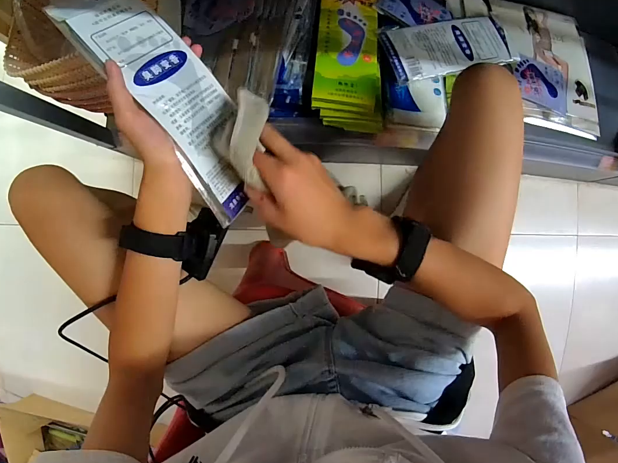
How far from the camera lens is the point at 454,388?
14.26 inches

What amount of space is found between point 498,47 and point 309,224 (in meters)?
0.527

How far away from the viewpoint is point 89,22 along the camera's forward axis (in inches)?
9.43

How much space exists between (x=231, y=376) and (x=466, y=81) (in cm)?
42.7

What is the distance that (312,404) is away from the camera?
0.305m

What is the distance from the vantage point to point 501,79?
0.338 m

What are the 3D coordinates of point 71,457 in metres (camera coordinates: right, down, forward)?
(-0.155, 0.158, 0.167)

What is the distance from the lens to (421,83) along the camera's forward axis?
0.521m

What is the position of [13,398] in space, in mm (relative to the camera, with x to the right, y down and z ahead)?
(-959, 575, 785)

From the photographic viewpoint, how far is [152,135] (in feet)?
0.877

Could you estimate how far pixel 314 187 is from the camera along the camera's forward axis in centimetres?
29.0

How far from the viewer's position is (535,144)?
0.570 metres

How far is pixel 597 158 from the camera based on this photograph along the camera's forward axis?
0.574m

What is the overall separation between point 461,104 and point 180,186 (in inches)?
12.64

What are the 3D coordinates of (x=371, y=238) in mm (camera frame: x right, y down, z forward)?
(54, 6, 307)

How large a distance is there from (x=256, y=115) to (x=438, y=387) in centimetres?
33.9
